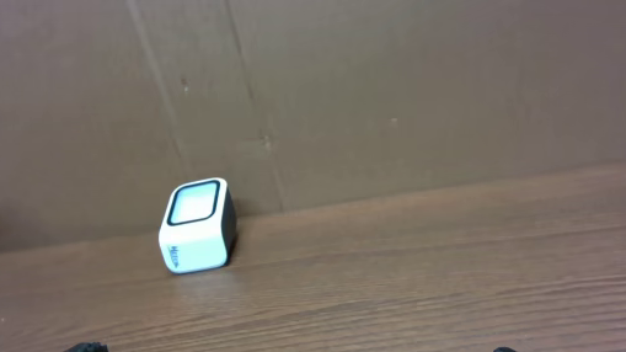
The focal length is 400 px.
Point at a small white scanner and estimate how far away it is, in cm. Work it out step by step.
Location: (198, 222)
Edges: (158, 232), (235, 219)
Span in the image = √((235 - 158)² + (232 - 219)²) = 78 px
True span ≈ 10.6 cm
Depth = focal length × true span / span in the image = 400 × 10.6 / 78 = 54.4 cm
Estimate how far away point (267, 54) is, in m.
0.560
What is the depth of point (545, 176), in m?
0.552
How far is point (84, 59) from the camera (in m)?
0.613
